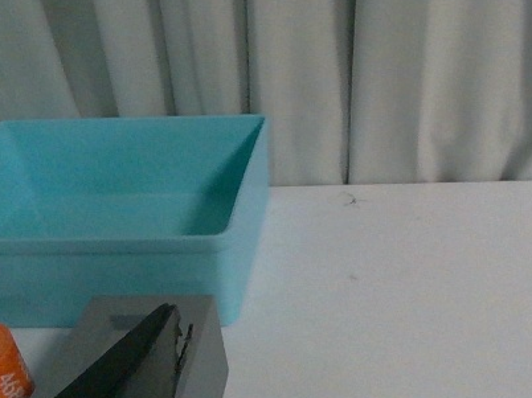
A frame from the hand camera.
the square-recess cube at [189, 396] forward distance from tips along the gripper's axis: 13.5 cm.
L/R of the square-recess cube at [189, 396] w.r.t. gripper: Left.
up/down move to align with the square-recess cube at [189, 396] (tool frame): 19.5 cm down.
